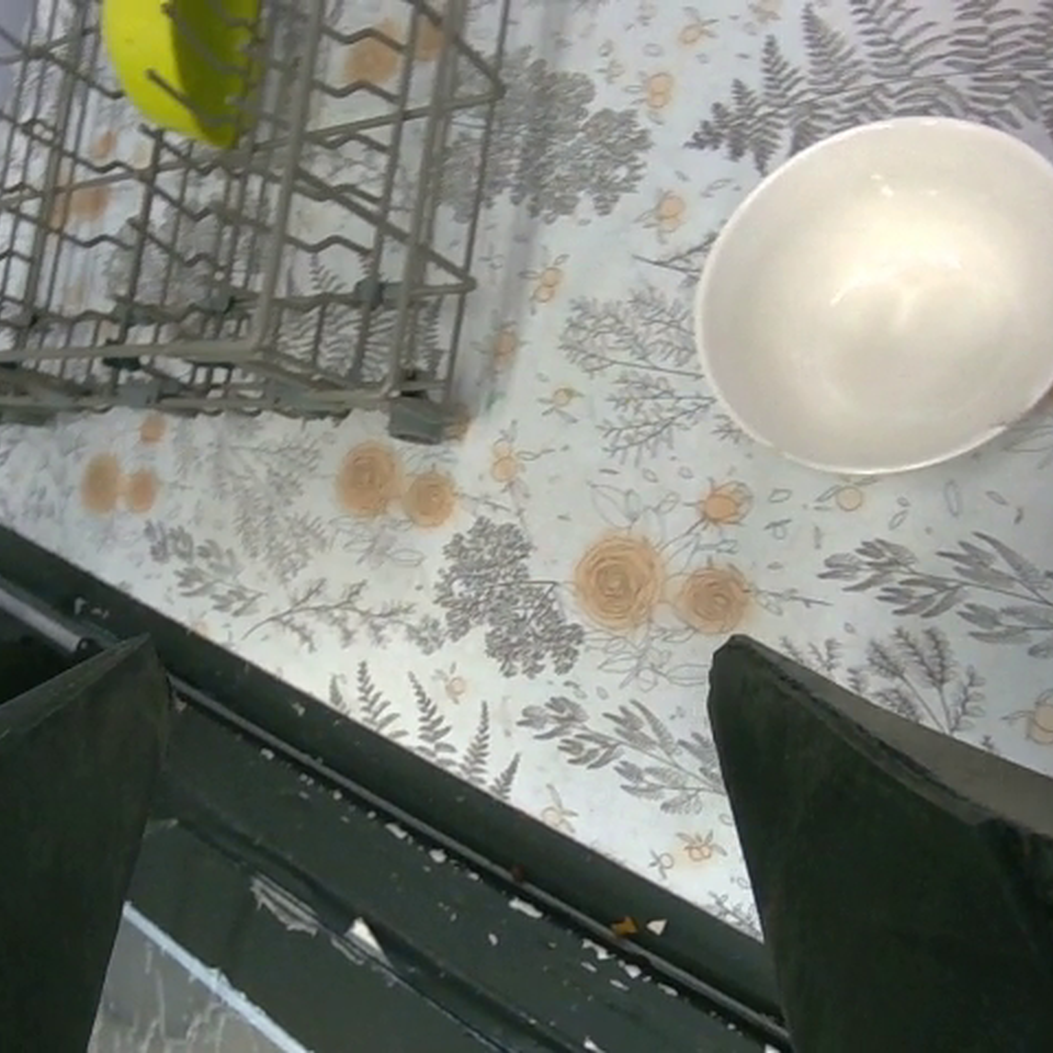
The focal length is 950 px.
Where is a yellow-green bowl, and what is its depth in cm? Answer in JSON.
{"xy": [196, 55], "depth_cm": 46.2}
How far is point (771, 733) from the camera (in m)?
0.121
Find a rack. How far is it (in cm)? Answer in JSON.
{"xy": [189, 279], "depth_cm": 58.2}
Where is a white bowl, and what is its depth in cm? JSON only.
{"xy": [900, 273], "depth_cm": 34.6}
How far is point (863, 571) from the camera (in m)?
0.349
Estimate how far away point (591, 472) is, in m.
0.415
